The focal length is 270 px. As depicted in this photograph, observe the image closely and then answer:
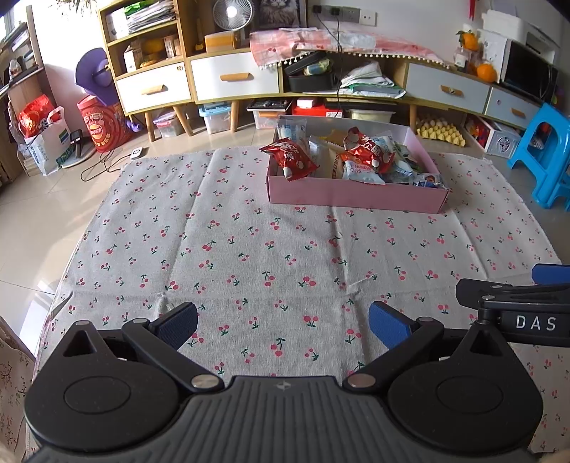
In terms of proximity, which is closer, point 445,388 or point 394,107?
point 445,388

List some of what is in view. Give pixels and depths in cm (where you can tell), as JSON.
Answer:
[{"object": "pink box", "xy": [356, 194], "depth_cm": 32.9}, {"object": "red snack packet", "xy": [289, 159], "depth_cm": 31.8}, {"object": "tiled floor", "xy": [32, 228]}, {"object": "cherry-print cloth", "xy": [249, 256], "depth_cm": 29.9}]

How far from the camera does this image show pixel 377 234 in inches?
12.49

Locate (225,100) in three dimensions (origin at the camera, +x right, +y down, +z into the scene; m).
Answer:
(-0.255, -0.628, 1.043)

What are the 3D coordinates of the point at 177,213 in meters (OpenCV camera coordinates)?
(-0.148, -0.040, 0.353)

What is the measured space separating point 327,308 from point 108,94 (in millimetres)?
1395

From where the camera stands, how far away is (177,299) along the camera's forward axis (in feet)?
0.877

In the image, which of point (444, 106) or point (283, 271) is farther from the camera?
point (444, 106)

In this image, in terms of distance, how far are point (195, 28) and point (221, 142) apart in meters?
0.576

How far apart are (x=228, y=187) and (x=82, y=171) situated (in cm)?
127.8

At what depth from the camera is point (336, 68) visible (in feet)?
3.055

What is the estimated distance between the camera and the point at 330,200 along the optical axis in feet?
1.119

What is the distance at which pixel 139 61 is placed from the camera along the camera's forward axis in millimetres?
874

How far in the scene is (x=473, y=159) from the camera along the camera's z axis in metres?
0.432

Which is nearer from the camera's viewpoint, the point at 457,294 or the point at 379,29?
the point at 457,294

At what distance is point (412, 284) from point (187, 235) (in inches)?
10.99

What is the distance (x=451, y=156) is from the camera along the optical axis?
0.438 m

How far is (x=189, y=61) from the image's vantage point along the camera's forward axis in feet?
2.808
